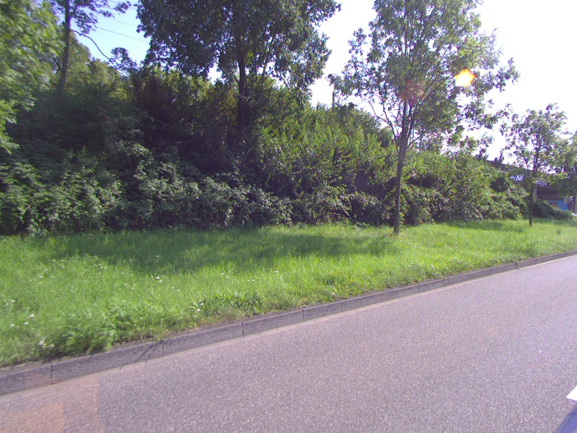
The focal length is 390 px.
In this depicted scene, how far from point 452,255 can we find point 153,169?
30.6 feet

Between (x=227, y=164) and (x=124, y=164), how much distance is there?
3.83 m

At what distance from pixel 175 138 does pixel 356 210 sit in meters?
8.33

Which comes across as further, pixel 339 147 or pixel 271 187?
pixel 339 147

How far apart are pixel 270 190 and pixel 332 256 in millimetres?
8173

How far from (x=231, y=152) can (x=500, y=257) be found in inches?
414

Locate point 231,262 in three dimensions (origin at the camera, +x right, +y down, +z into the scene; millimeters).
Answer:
(-1163, 893, 7874)

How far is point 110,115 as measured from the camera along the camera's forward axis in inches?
477

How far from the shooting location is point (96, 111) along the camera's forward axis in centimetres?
1178

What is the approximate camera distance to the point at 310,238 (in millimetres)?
11585

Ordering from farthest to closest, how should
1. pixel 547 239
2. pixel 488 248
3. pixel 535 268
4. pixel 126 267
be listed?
1. pixel 547 239
2. pixel 488 248
3. pixel 535 268
4. pixel 126 267

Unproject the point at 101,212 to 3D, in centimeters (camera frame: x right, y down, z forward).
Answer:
(-501, -10, 1027)

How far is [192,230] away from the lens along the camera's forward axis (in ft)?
37.1

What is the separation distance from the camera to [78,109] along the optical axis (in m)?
12.7

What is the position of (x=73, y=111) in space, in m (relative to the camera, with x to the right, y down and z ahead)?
(-6.90, -3.24, 12.22)

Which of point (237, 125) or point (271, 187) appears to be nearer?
point (271, 187)

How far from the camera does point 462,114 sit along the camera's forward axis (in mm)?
12996

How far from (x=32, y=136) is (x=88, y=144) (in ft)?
6.35

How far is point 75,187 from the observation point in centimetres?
1002

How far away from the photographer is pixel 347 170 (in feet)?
57.4

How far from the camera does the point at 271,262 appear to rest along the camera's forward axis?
8077mm

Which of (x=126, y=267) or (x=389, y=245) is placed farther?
(x=389, y=245)

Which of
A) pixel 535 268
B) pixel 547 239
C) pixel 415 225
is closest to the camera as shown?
pixel 535 268
